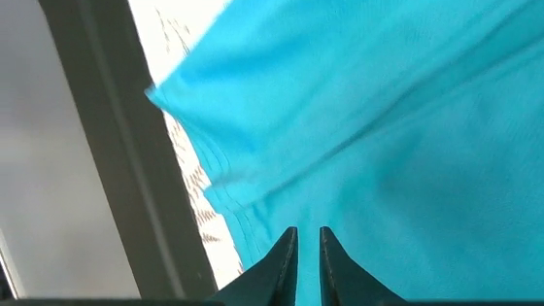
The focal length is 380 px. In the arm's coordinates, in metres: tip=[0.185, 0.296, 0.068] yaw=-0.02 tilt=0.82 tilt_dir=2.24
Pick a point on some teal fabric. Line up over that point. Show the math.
Teal fabric: at (415, 101)
Where the gripper would land: (369, 199)
Gap right in the image ≈ 0.022 m
Gap up in the image ≈ 0.049 m
Image right, in the arm's axes = (cos(yaw), sin(yaw)) = (cos(-0.02), sin(-0.02)) = (1.000, -0.020)
Image up, in the arm's axes = (-sin(yaw), cos(yaw)) = (0.020, 1.000)
Move = gap right × image right + gap up × image up = 0.022 × (1.000, -0.020) + 0.049 × (0.020, 1.000) = (0.023, 0.049) m
New position = tip + move = (0.185, 0.296) + (0.023, 0.049) = (0.208, 0.345) m
Distance to move = √(0.023² + 0.049²) = 0.054 m
Lined up to begin with (within 0.02 m)? 0.054 ≥ 0.02, so no
